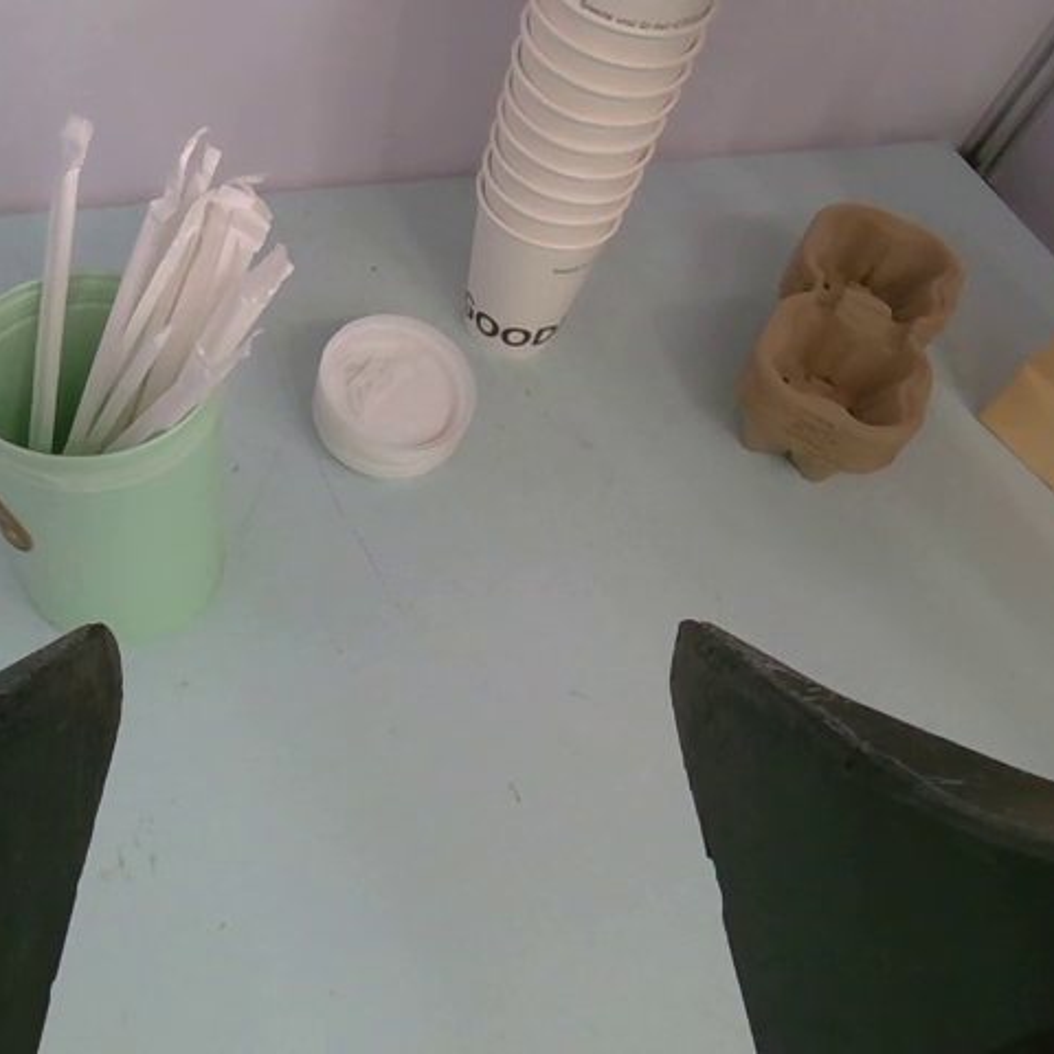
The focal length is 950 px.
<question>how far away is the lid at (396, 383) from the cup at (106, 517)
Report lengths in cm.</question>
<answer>21.9 centimetres</answer>
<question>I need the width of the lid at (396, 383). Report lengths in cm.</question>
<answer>9.5 centimetres</answer>
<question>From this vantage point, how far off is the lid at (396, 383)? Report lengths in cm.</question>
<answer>55.4 centimetres</answer>
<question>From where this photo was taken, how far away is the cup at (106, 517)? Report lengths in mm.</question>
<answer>390 millimetres</answer>
